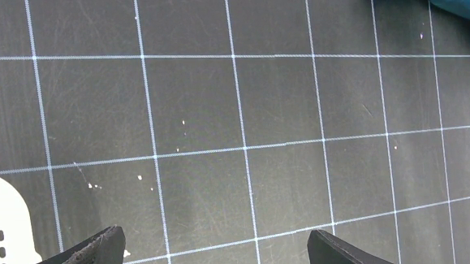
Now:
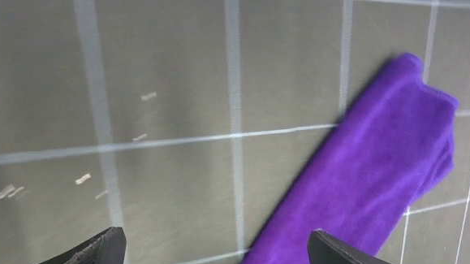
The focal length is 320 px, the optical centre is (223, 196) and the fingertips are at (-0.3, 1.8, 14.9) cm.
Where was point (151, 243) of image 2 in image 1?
[186, 228]
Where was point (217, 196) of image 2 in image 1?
[236, 192]
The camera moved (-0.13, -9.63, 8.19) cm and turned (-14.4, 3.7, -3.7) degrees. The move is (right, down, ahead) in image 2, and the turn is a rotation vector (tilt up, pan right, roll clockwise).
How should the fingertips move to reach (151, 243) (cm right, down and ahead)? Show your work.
Same point in image 1: (186, 228)
Lens distortion: small
With the camera's turn undone = (186, 228) rotated by (14.4, -3.7, 3.7) degrees = (165, 144)
Disparity in y = 144 - 243 = -99 px
Pixels from centre = 144 - 196 = -52 px
Depth = (focal length · move down - pixels from centre · move ahead) / disparity = (320 · (-9.63) - (-52) · 8.19) / (-99) = (-3081.6 - (-425.88)) / (-99) = -2655.72 / (-99) = 26.8 cm
Right of the camera = (x - centre x) · depth / focal length = (151 - 223) · 26.8 / 320 = -6.0 cm
Down from the camera = (y - centre y) · depth / focal length = (243 - 196) · 26.8 / 320 = 3.9 cm
From the fingertips = (right, down, depth) - fingertips = (-6.0, 3.9, 26.8) - (-0.3, 1.8, 14.9) = (-5.7, 2.1, 11.9) cm
Between the fingers? no
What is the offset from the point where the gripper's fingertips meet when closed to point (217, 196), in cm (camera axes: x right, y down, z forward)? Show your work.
Same point in image 1: (236, 192)
Lens distortion: small
With the camera's turn undone = (236, 192) rotated by (14.4, -3.7, 3.7) degrees = (218, 110)
Disparity in y = 110 - 196 = -86 px
Pixels from centre = 110 - 196 = -86 px
Depth = (focal length · move down - pixels from centre · move ahead) / disparity = (320 · (-9.63) - (-86) · 8.19) / (-86) = (-3081.6 - (-704.34)) / (-86) = -2377.26 / (-86) = 27.6 cm
Right of the camera = (x - centre x) · depth / focal length = (217 - 223) · 27.6 / 320 = -0.5 cm
Down from the camera = (y - centre y) · depth / focal length = (196 - 196) · 27.6 / 320 = 0.0 cm
From the fingertips = (right, down, depth) - fingertips = (-0.5, 0.0, 27.6) - (-0.3, 1.8, 14.9) = (-0.2, -1.8, 12.7) cm
Between the fingers? no
